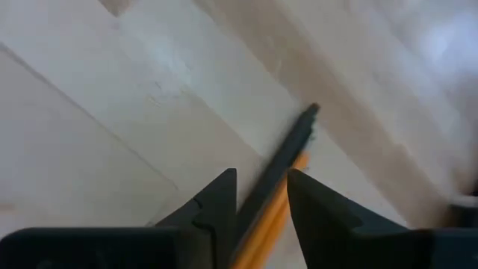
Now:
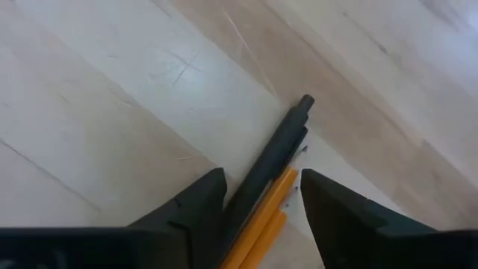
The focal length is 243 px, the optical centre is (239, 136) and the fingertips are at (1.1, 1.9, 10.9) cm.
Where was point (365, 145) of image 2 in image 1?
[357, 142]
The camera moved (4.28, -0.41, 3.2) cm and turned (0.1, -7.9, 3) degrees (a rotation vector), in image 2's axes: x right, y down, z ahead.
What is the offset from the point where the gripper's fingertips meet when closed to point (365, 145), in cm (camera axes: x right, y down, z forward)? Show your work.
In image 1: (357, 142)
Lens distortion: small
Corrected for the turn = (357, 142) rotated by (-0.1, 7.9, -3) degrees = (402, 135)
Parallax in x = 402 − 365 = 37 px
Pixels from centre = 402 − 239 = 163 px
Depth = (focal length × move right − pixels from centre × move ahead) / parallax = (243 × 4.28 − 163 × 3.2) / 37 = (1040.04 − 521.6) / 37 = 518.44 / 37 = 14.0 cm
Right of the camera = (x − centre x) × depth / focal length = (365 − 239) × 14.0 / 243 = 7.3 cm
Down from the camera = (y − centre y) × depth / focal length = (145 − 136) × 14.0 / 243 = 0.5 cm
From the fingertips = (right, down, depth) − fingertips = (7.3, 0.5, 14.0) − (1.1, 1.9, 10.9) = (6.2, -1.4, 3.1) cm
Between the fingers? no
